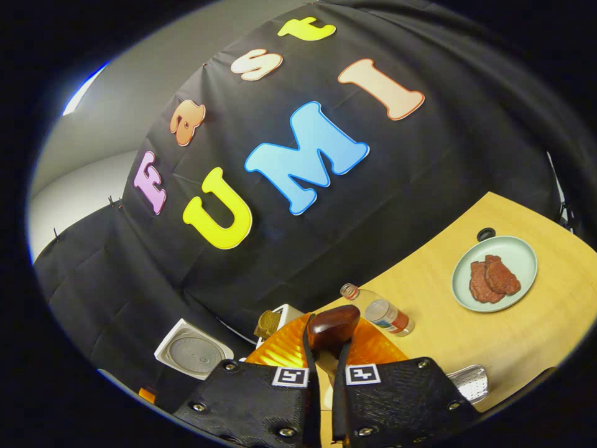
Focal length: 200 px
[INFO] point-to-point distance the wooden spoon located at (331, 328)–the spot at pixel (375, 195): 57.7 centimetres.
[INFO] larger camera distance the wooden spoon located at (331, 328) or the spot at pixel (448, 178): The spot at pixel (448, 178).
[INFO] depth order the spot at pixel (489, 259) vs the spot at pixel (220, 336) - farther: The spot at pixel (220, 336).
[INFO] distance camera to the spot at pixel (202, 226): 79.3 centimetres.
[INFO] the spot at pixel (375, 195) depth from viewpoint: 59.1 centimetres.
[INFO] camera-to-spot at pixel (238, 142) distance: 65.3 centimetres.
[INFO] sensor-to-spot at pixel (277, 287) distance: 79.2 centimetres.
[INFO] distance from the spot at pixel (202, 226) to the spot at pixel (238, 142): 41.5 centimetres.
